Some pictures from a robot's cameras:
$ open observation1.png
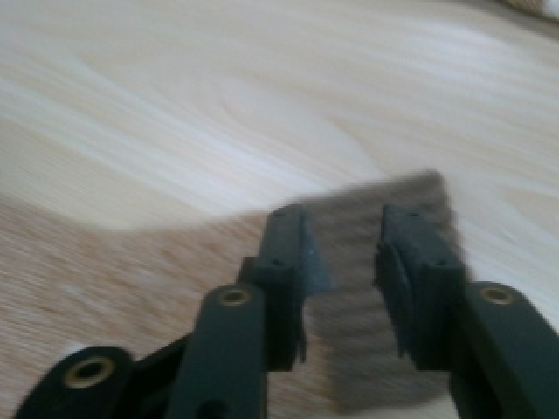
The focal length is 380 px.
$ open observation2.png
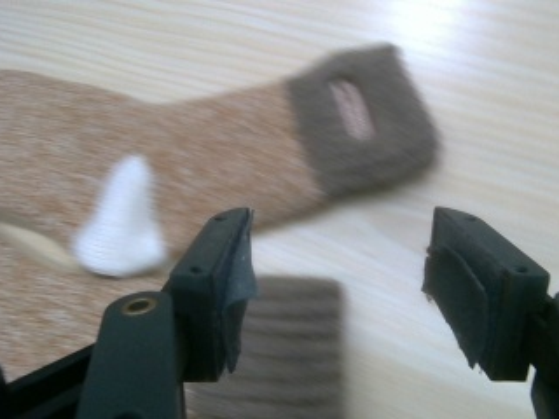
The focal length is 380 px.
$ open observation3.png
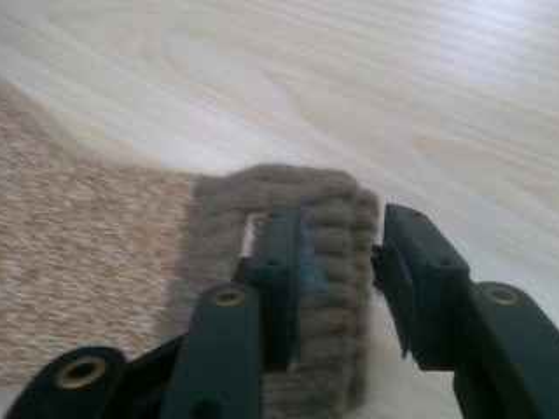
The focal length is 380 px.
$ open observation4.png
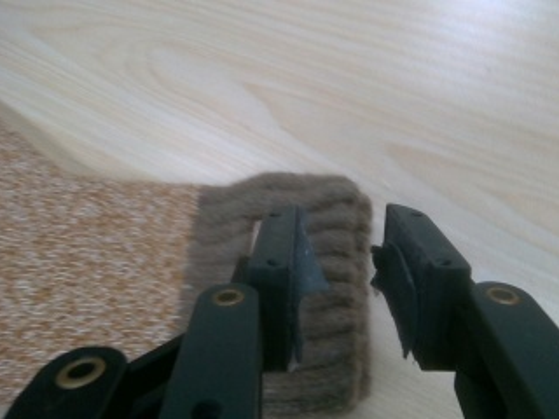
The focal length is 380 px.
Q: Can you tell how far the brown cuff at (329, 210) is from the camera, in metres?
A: 0.153 metres.
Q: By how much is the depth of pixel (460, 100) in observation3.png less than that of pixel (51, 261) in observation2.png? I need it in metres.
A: 0.033 metres.
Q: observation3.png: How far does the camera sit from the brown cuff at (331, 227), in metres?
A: 0.138 metres.
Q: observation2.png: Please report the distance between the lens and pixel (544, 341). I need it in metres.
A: 0.064 metres.
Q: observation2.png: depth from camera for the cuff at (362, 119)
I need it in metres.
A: 0.205 metres.
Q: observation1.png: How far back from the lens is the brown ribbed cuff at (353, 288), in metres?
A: 0.152 metres.
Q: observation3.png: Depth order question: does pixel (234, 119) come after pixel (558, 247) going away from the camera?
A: Yep.
